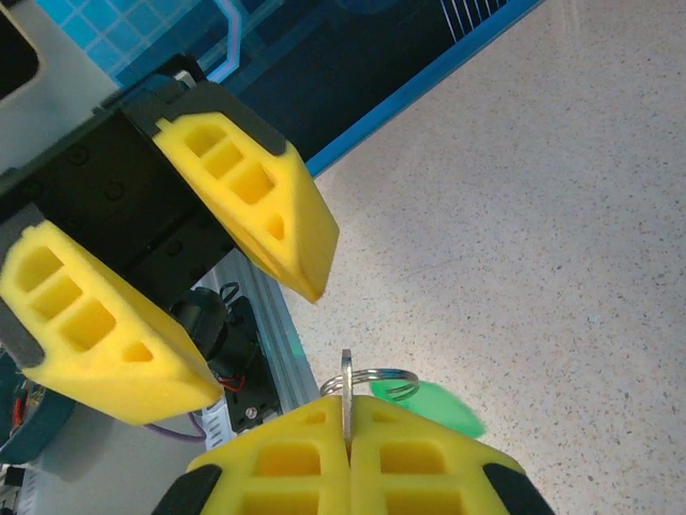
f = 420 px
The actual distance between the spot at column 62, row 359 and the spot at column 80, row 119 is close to three inches.
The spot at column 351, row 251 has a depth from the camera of twenty-three inches.
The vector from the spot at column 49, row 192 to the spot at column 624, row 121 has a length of twenty-two inches.
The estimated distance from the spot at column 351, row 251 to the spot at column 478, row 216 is seven inches.
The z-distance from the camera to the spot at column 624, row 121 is nineteen inches.
